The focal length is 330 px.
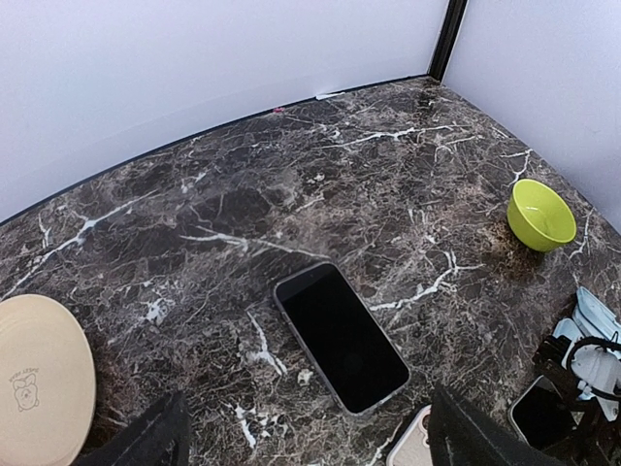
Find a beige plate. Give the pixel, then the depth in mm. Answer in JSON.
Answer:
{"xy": [39, 374], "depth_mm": 242}

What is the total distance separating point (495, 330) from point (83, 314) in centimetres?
44.6

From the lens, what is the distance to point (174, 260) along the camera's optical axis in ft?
1.130

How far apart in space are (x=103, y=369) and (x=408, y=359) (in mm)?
296

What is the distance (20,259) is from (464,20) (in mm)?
960

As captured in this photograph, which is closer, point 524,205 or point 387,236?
point 387,236

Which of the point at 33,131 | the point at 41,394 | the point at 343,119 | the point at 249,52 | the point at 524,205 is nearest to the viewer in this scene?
the point at 41,394

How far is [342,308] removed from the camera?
0.315 m

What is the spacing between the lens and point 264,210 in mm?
397

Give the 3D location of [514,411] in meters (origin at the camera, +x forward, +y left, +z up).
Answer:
(0.257, -0.215, -0.179)

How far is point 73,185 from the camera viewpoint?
16.76 inches

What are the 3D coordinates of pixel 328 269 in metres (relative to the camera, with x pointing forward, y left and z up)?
(0.339, -0.026, -0.036)

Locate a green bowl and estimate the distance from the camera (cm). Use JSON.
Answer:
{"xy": [539, 214], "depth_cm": 40.8}

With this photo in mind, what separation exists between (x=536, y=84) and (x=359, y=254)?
1.888ft

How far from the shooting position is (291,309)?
311 mm

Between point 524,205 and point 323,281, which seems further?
point 524,205

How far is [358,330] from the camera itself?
0.988 ft

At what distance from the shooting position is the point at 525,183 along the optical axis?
40.0 centimetres

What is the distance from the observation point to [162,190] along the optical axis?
405mm
